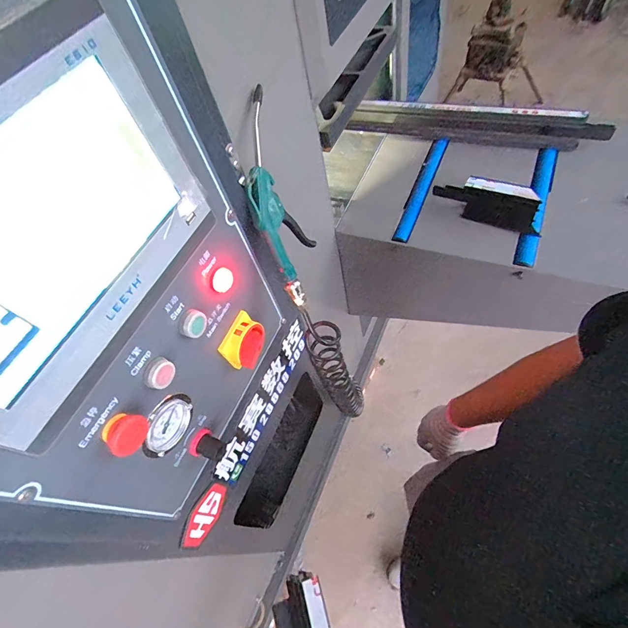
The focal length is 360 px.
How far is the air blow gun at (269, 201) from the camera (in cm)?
48.5
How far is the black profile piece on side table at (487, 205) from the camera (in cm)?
75.7
